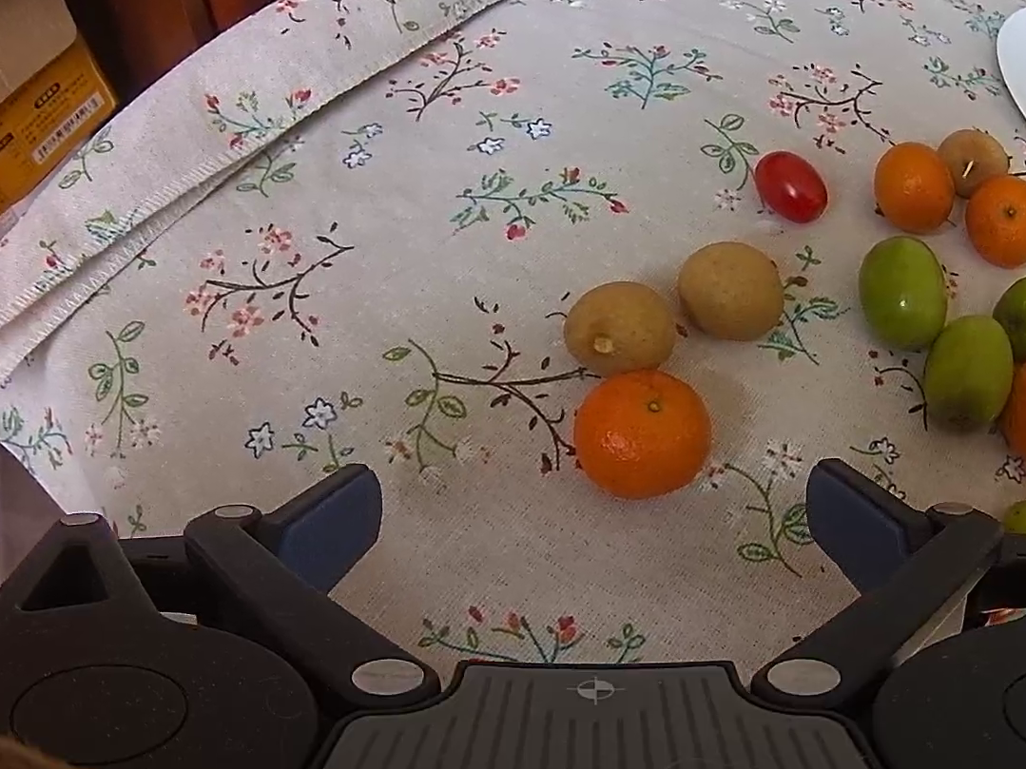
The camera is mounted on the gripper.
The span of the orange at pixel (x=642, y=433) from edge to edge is 3.4 centimetres.
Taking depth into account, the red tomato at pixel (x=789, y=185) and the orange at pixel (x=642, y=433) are 10.9 centimetres apart.
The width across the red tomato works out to 2.8 centimetres.
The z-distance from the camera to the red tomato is 23.1 centimetres.
